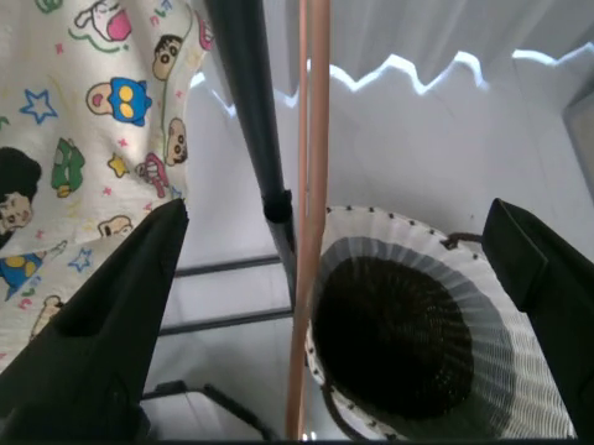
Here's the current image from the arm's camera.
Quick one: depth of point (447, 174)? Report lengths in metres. approximately 1.147 m
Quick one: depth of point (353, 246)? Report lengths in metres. approximately 0.853 m
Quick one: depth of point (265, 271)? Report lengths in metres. approximately 1.069 m
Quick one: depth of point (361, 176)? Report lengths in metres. approximately 1.139 m
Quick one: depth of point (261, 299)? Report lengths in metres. approximately 1.054 m
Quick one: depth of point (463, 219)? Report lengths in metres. approximately 1.119 m
